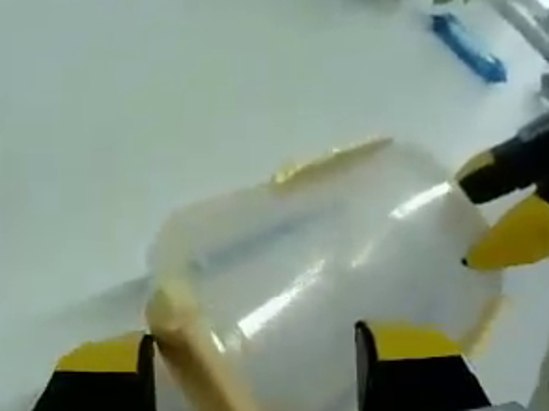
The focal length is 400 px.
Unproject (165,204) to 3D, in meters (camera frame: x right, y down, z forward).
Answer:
(-0.060, 0.000, 0.214)

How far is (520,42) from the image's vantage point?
1.24 meters

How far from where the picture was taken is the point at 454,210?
205mm

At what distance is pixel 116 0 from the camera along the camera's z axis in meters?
0.29

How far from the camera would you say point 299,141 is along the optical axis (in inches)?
11.53

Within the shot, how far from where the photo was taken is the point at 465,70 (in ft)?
1.98

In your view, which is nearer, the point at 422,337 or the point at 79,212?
the point at 422,337

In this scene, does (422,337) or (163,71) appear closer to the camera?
(422,337)

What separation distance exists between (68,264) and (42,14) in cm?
20.5

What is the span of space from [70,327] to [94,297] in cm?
1.9

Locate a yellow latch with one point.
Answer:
(204, 376)

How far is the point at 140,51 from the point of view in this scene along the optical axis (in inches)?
10.57

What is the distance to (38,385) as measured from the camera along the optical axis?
13.5 cm

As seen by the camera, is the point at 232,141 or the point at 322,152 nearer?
the point at 232,141

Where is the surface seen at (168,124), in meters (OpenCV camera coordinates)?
(-0.068, -0.051, 0.245)

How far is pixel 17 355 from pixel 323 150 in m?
0.25

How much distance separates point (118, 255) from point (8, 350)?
74 millimetres

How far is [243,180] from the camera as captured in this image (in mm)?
248
